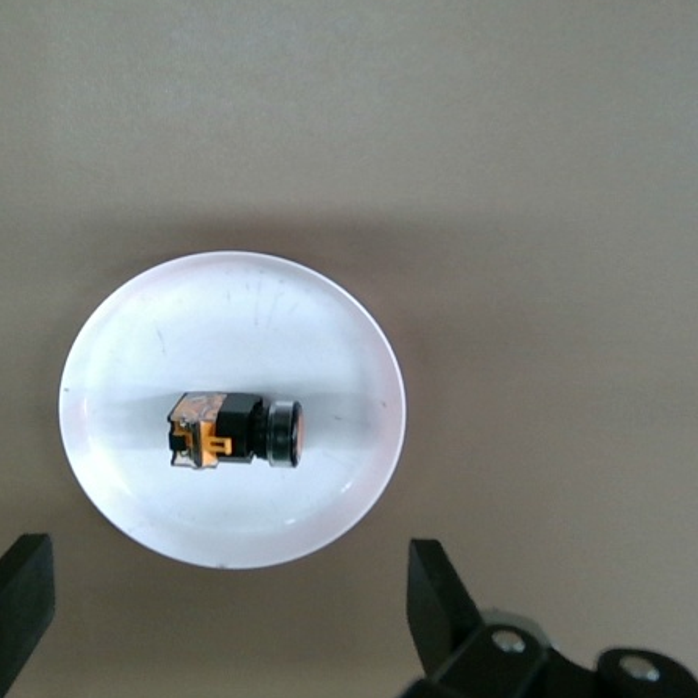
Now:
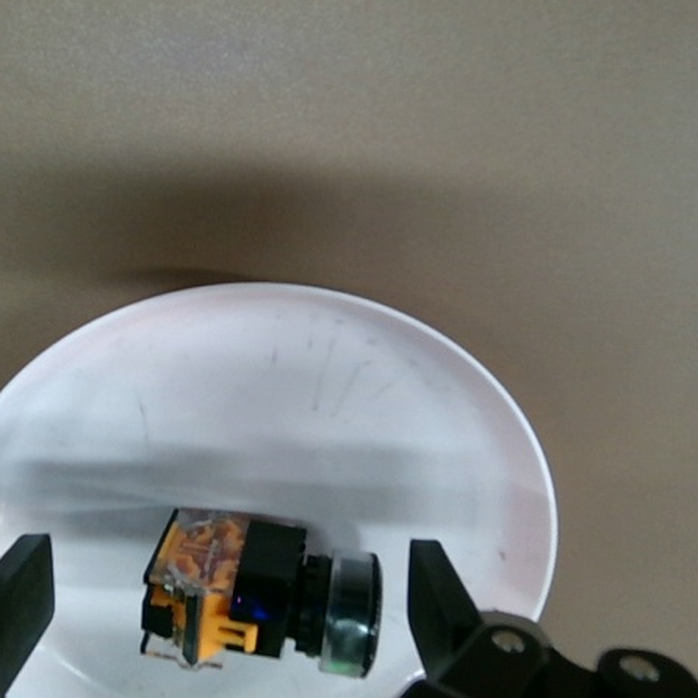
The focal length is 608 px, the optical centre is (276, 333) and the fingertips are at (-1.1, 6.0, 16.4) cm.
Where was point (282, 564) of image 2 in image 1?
[243, 406]
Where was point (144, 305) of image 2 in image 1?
[152, 272]
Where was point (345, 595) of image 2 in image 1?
[277, 422]
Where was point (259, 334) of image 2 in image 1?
[218, 283]
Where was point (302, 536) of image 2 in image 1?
[257, 397]
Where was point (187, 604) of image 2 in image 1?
[192, 431]
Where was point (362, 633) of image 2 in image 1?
[287, 440]
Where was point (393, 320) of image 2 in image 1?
[291, 267]
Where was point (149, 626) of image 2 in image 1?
[174, 448]
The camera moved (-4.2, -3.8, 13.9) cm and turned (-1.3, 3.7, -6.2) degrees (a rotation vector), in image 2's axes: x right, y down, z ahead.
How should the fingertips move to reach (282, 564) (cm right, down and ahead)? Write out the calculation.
Same point in image 1: (243, 406)
Lens distortion: small
Without the rotation = (243, 406) rotated by (1.3, -3.7, 6.2) degrees = (197, 386)
Parallax in y = 386 − 564 = -178 px
Pixels from centre = 386 − 333 = 53 px
Depth = (focal length × move down − pixels from centre × move ahead) ÷ parallax = (608 × (-3.8) − 53 × 13.9) ÷ (-178) = (-2310.4 − 736.7) ÷ (-178) = -3047.1 ÷ (-178) = 17.1 cm
Right of the camera = (x − centre x) × depth ÷ focal length = (282 − 276) × 17.1 ÷ 608 = 0.2 cm
Down from the camera = (y − centre y) × depth ÷ focal length = (564 − 333) × 17.1 ÷ 608 = 6.5 cm
Offset = (right, down, depth) − fingertips = (0.2, 6.5, 17.1) − (-1.1, 6.0, 16.4) = (1.3, 0.5, 0.7) cm
Is that point where the fingertips would close? maybe
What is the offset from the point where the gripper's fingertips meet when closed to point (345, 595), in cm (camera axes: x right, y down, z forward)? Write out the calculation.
Same point in image 1: (277, 422)
Lens distortion: small
Without the rotation = (277, 422) rotated by (1.3, -3.7, 6.2) degrees = (229, 406)
Parallax in y = 406 − 595 = -189 px
Pixels from centre = 406 − 333 = 73 px
Depth = (focal length × move down − pixels from centre × move ahead) ÷ parallax = (608 × (-3.8) − 73 × 13.9) ÷ (-189) = (-2310.4 − 1014.7) ÷ (-189) = -3325.1 ÷ (-189) = 17.6 cm
Right of the camera = (x − centre x) × depth ÷ focal length = (345 − 276) × 17.6 ÷ 608 = 2.0 cm
Down from the camera = (y − centre y) × depth ÷ focal length = (595 − 333) × 17.6 ÷ 608 = 7.6 cm
Offset = (right, down, depth) − fingertips = (2.0, 7.6, 17.6) − (-1.1, 6.0, 16.4) = (3.1, 1.6, 1.2) cm
Is that point where the fingertips would close? no
